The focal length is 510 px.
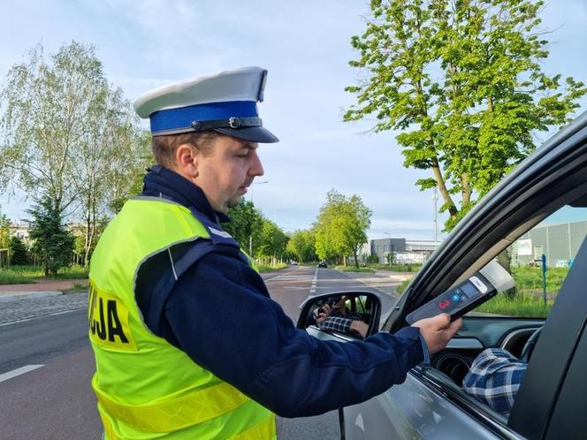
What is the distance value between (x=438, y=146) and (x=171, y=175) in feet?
53.7

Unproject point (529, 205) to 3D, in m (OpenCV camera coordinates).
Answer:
(0.60, -0.04, 1.29)

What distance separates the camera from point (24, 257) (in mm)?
56312

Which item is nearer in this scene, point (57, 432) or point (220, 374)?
point (220, 374)

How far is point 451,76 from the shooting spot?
17.1 m

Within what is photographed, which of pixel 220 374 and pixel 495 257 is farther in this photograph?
pixel 495 257

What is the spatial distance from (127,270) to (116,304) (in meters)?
0.11

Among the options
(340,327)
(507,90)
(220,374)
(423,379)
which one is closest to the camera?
(220,374)

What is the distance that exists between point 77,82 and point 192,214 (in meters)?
40.1

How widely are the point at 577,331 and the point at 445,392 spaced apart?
56cm

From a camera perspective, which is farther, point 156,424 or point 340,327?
point 340,327

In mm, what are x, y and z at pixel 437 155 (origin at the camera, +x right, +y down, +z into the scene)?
(4896, -2184, 17312)

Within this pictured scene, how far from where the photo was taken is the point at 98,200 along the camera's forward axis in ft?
133

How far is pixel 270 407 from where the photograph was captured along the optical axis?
3.57 ft

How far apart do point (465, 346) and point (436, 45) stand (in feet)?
55.3

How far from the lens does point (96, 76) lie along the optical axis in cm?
3775

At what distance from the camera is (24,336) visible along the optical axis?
10.2m

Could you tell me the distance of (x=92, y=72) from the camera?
37438 millimetres

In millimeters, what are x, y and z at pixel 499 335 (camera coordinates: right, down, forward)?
(899, 503, 2213)

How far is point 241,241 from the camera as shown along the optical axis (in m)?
50.4

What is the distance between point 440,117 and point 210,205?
16656 millimetres

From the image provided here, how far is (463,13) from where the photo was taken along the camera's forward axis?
16734 mm

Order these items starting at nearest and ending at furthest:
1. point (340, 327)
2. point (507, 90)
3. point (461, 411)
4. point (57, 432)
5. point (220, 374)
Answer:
point (220, 374) < point (461, 411) < point (340, 327) < point (57, 432) < point (507, 90)
